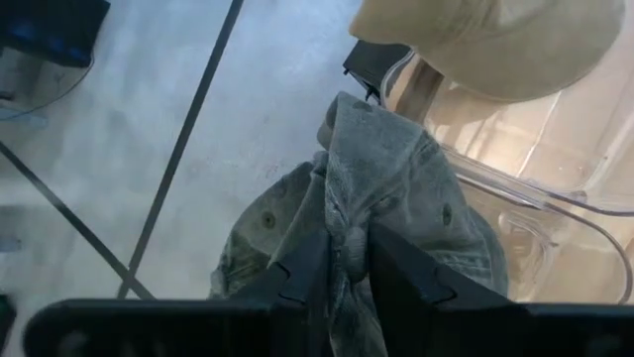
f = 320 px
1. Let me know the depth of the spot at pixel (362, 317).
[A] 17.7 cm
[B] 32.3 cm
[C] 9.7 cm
C
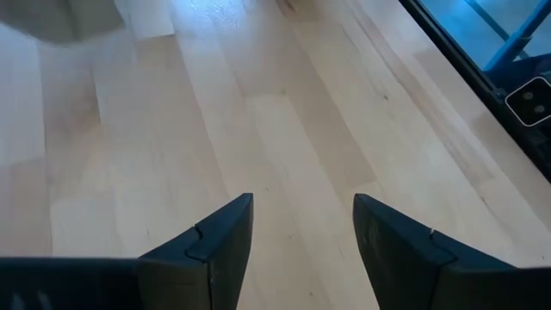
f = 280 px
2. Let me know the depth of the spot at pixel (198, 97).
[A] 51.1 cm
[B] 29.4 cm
B
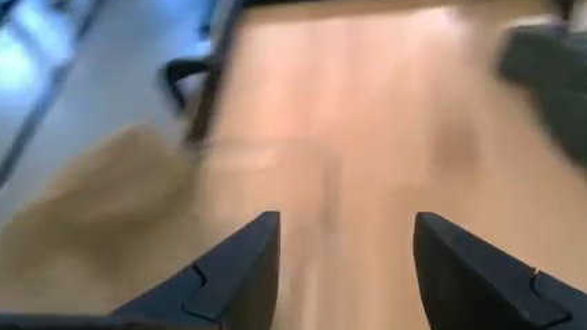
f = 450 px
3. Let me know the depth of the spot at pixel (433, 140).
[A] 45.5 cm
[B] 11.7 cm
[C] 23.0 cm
A
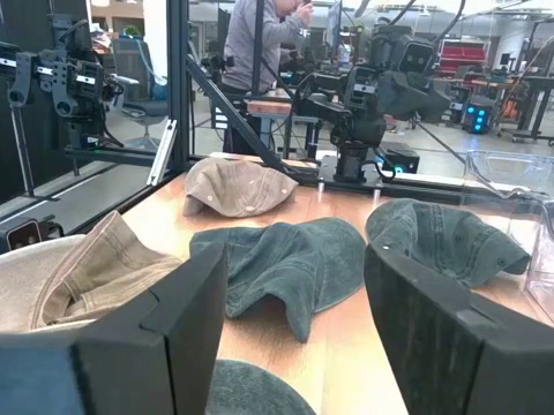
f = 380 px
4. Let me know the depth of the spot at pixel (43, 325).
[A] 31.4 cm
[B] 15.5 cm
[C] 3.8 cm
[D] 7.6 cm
A
